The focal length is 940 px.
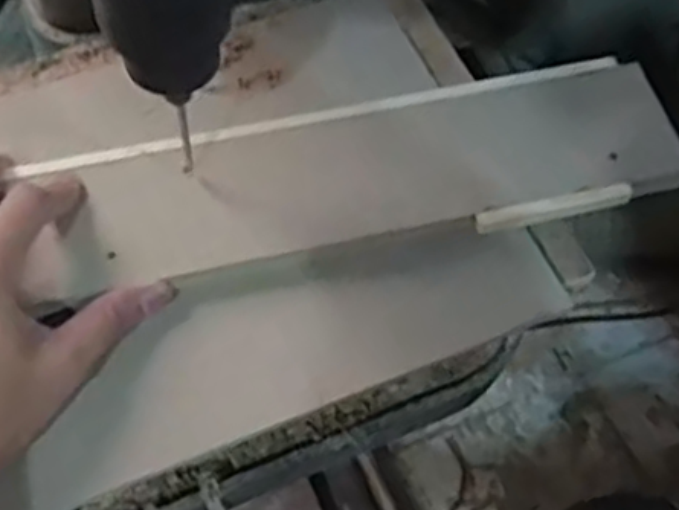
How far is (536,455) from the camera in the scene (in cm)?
92.4

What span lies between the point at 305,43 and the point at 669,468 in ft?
2.139

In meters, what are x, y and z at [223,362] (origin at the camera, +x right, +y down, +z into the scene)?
(-0.052, 0.048, 0.417)

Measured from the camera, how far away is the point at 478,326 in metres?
0.428

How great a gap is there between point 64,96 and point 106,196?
0.292 feet

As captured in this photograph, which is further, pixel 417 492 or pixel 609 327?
pixel 609 327

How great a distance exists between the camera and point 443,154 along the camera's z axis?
1.457 ft

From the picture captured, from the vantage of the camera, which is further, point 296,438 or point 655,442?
point 655,442

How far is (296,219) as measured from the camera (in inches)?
16.51

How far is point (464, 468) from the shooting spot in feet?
3.045

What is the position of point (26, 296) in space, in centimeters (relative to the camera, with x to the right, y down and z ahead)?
(-13.1, 1.8, 39.1)

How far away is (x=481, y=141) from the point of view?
449mm

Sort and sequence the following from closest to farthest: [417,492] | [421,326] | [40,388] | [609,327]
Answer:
[40,388], [421,326], [417,492], [609,327]

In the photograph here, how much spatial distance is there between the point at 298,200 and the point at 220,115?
0.078 meters

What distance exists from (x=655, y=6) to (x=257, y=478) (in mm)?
832

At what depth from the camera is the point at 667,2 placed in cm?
104.0

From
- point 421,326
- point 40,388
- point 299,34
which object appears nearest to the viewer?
point 40,388

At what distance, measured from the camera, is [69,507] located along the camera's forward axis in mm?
383

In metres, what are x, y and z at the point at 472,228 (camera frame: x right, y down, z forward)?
(0.060, -0.012, 0.432)

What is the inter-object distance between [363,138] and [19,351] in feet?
0.591

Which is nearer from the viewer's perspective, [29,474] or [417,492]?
[29,474]

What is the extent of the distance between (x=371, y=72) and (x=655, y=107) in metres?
0.140

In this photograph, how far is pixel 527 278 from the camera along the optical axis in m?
0.437
